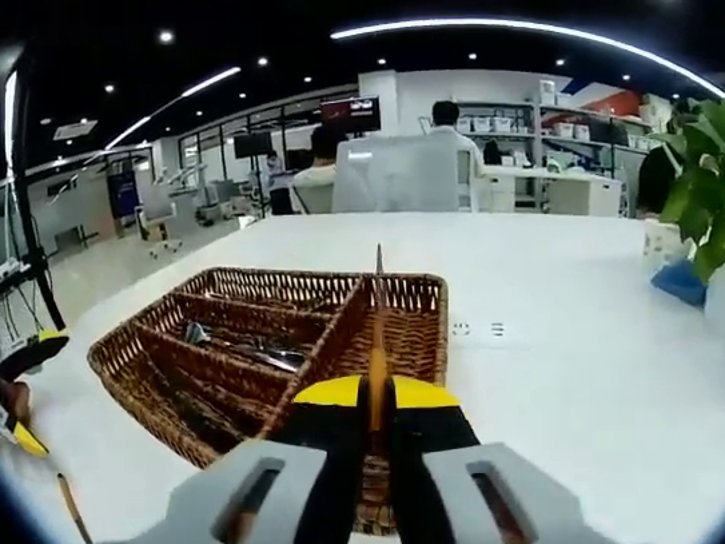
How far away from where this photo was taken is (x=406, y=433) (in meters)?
0.076

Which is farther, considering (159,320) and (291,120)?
(291,120)

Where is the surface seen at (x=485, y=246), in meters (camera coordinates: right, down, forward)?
(0.242, -0.048, 0.518)

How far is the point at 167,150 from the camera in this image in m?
4.481

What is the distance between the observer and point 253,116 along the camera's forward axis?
4.593m

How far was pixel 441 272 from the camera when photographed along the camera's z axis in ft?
1.424

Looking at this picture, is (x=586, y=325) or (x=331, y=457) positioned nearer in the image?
(x=331, y=457)

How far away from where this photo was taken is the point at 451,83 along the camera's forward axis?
3.533 metres

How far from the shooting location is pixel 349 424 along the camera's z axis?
82mm

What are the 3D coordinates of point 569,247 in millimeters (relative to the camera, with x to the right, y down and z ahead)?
(425, -41, 465)

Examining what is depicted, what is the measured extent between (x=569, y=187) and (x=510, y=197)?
0.741 m

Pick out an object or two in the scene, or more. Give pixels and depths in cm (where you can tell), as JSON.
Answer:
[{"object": "loose utensil", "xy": [71, 507]}, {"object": "tray", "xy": [196, 378], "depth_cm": 23.4}, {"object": "small socket plate", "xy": [478, 330], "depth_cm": 28.7}]

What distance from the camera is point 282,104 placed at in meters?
4.531

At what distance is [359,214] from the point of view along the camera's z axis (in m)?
0.873

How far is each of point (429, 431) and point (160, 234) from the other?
4.794 meters

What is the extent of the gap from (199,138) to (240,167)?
4.376 ft

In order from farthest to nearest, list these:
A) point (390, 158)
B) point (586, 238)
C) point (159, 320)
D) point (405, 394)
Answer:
point (390, 158)
point (586, 238)
point (159, 320)
point (405, 394)

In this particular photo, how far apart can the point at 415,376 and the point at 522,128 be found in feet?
13.913
